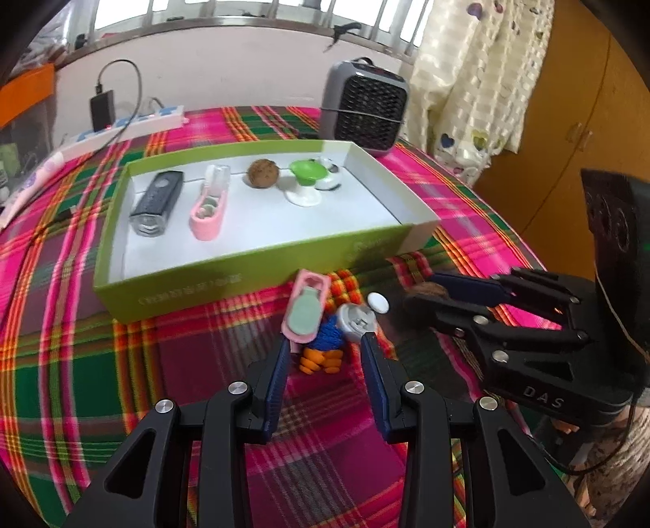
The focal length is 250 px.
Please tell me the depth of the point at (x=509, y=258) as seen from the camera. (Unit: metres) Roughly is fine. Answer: 0.26
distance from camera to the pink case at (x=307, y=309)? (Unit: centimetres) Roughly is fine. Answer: 13
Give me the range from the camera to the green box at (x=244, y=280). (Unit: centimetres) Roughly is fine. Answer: 13
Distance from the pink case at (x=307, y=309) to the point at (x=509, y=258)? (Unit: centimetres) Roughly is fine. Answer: 28
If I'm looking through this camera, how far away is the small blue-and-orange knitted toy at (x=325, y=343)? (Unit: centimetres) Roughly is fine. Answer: 12
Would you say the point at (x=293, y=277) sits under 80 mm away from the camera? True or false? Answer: false
